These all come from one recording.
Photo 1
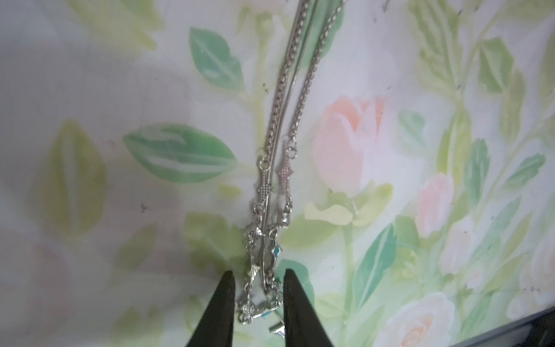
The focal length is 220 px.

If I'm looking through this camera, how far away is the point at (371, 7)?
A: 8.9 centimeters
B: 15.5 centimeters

A

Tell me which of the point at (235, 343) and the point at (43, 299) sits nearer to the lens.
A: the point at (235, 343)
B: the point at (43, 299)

B

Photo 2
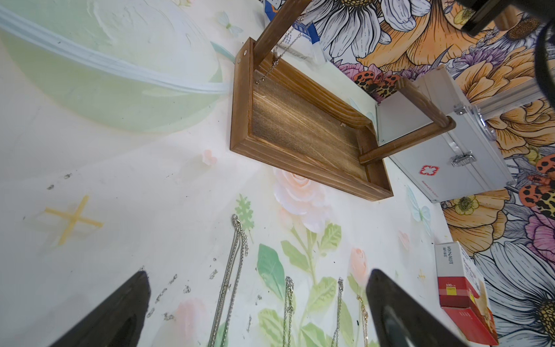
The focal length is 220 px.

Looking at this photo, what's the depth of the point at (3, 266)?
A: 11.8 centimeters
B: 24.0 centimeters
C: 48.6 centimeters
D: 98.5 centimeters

A

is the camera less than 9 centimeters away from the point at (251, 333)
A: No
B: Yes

A

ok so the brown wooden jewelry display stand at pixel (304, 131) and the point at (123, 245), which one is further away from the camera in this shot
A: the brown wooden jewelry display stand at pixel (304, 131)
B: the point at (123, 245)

A

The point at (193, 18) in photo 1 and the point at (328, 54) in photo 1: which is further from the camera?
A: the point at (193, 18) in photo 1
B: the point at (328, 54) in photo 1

B

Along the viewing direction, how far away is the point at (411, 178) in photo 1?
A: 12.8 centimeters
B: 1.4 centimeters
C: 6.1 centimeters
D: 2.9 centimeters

A

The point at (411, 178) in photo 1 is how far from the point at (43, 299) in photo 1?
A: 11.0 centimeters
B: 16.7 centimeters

B

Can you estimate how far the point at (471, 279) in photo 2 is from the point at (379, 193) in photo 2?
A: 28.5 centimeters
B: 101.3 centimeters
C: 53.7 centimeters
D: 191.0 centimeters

A

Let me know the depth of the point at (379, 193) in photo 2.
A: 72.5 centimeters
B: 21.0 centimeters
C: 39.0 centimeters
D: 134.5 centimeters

C

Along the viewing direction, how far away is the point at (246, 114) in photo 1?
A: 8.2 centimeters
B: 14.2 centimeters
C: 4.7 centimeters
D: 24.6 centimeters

A

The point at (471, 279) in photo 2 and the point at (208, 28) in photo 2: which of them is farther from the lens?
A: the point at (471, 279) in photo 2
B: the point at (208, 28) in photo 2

A

